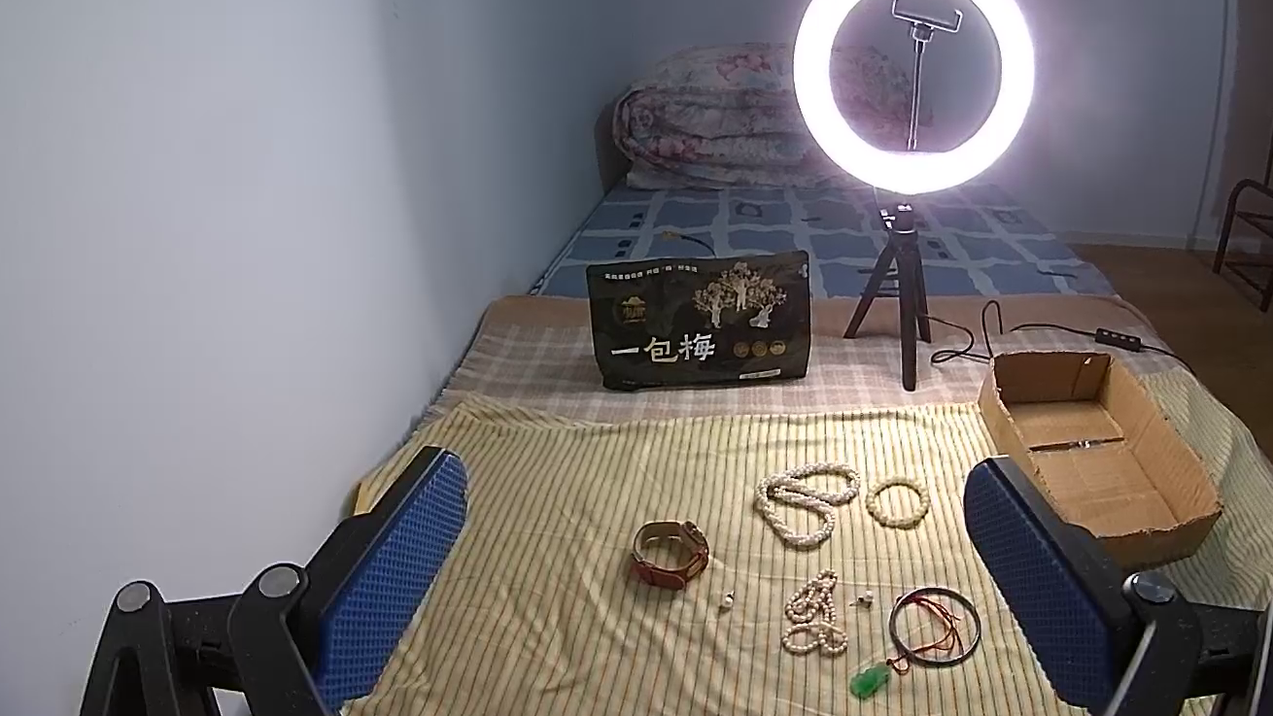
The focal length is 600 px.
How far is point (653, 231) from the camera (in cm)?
117.7
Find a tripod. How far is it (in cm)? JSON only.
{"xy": [900, 257], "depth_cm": 65.1}
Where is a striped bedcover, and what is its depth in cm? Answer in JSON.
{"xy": [554, 709], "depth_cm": 31.7}
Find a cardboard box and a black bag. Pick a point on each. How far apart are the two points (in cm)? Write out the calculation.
Cardboard box: pixel (1073, 420), depth ≈ 55.2 cm
Black bag: pixel (672, 323), depth ≈ 64.3 cm
Offset across the image ≈ 44.6 cm
Depth offset = 64.3 - 55.2 = 9.1 cm
Total distance = √(offset across the image² + depth offset²) = √(44.6² + 9.1²) = 45.5 cm
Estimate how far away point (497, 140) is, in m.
0.823
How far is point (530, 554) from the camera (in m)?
0.441
